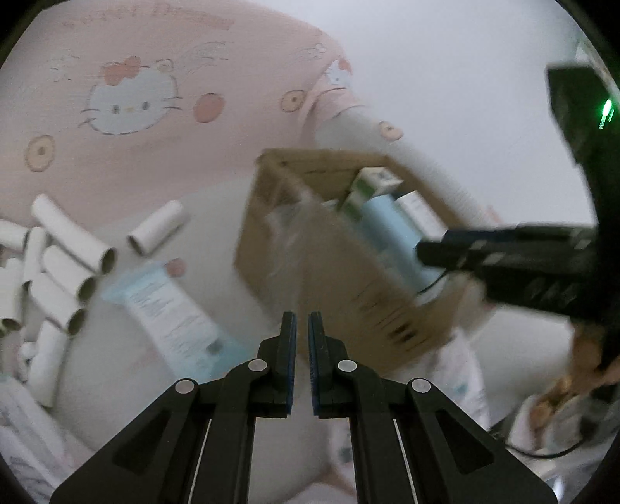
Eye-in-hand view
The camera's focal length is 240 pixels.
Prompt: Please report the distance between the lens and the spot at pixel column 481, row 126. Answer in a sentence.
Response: I'd estimate 35.5 centimetres.

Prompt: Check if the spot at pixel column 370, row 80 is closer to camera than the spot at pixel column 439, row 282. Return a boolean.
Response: False

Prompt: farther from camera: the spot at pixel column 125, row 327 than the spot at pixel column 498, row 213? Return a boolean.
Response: False

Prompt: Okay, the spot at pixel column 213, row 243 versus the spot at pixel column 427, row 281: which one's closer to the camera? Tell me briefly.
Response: Going with the spot at pixel column 427, row 281.

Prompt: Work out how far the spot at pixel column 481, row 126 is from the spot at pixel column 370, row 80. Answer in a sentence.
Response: I'd say 30.3 centimetres.

